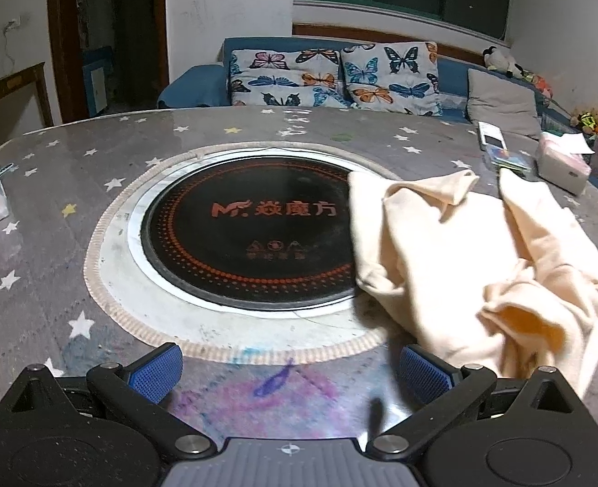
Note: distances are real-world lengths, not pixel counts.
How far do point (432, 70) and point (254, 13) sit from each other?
1.155 metres

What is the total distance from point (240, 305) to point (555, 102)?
9.659ft

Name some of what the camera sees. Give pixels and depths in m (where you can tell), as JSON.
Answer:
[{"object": "black round hotplate", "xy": [254, 240], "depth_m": 0.271}, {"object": "grey star-patterned table", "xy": [30, 308], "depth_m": 0.189}, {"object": "cream garment", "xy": [473, 263]}]

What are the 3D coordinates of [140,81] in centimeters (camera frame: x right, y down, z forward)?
(-166.2, -174.8, 302.3)

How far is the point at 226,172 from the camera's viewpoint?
0.363 m

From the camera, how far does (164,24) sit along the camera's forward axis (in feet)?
5.537

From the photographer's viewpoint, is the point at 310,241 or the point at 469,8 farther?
the point at 469,8

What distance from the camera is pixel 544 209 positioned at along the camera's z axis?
1.014ft

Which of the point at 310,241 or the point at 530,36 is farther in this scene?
the point at 530,36

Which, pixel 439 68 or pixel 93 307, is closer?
pixel 93 307

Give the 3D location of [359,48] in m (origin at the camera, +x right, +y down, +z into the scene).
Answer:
(0.365, -1.164, 1.757)

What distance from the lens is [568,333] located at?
0.428ft

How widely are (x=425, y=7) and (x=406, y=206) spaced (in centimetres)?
307.3

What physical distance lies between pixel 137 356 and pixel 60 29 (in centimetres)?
257.6

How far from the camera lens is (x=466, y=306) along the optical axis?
0.582 ft

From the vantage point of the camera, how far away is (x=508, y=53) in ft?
7.836

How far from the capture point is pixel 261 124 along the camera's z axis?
48.8 cm

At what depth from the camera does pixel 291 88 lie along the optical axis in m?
1.692
